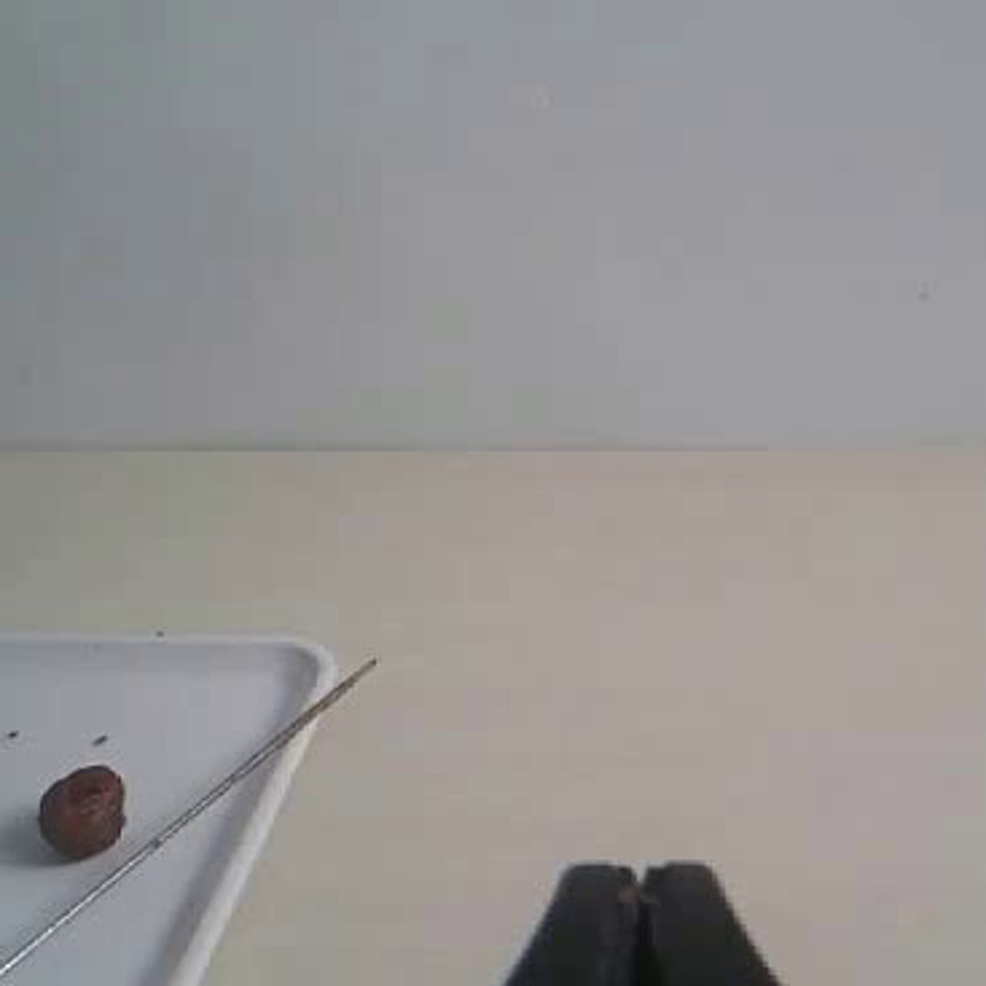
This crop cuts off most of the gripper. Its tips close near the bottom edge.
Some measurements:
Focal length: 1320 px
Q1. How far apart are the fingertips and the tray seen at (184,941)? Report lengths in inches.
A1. 12.3 in

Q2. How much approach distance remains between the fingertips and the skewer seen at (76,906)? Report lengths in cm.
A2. 24.9 cm

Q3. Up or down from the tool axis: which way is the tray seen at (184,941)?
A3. Down

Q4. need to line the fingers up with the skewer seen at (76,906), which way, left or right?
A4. Left

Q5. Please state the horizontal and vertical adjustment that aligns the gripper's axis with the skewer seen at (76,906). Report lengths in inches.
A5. Left: 6.6 in and down: 6.3 in

